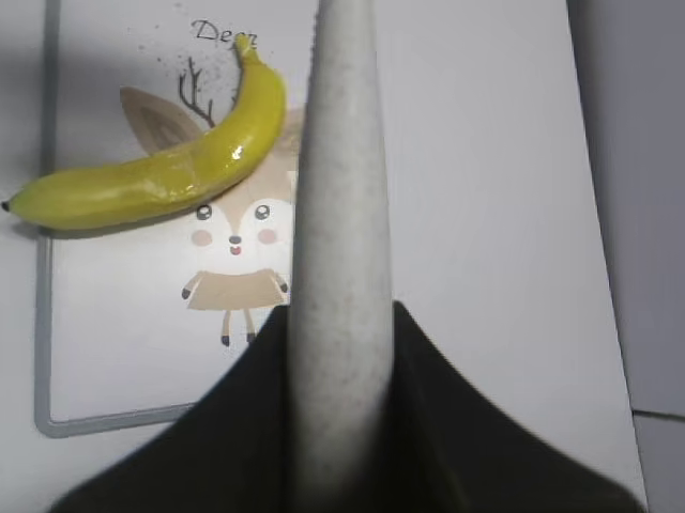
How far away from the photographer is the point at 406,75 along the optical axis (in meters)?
0.41

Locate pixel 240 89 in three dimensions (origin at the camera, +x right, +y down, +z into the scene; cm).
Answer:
(-7.2, -10.2, 36.2)

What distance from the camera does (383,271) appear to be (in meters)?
0.10

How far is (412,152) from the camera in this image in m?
0.40

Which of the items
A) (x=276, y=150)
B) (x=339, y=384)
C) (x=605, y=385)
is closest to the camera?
(x=339, y=384)

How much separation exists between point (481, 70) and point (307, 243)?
0.39m

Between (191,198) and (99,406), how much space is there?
12.8 centimetres

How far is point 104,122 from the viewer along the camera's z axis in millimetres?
330

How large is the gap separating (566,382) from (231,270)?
265 millimetres

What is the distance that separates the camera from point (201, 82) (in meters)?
0.35

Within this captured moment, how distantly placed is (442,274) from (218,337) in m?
0.17

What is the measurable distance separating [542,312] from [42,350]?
0.34 m

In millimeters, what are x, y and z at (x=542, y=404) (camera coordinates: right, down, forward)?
(146, 124, 391)

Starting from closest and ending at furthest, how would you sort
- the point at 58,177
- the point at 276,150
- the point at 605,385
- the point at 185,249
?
the point at 58,177 < the point at 185,249 < the point at 276,150 < the point at 605,385

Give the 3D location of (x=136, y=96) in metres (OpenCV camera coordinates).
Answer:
(-0.134, -0.090, 0.340)

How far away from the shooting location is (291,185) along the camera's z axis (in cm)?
36.1

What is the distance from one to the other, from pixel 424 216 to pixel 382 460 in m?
0.31

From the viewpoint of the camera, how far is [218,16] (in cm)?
36.9

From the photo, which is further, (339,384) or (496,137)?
(496,137)

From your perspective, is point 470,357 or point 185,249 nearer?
point 185,249

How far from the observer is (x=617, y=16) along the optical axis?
1.477 feet

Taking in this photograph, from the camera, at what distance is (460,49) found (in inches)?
17.03

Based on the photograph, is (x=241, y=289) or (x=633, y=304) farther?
(x=633, y=304)
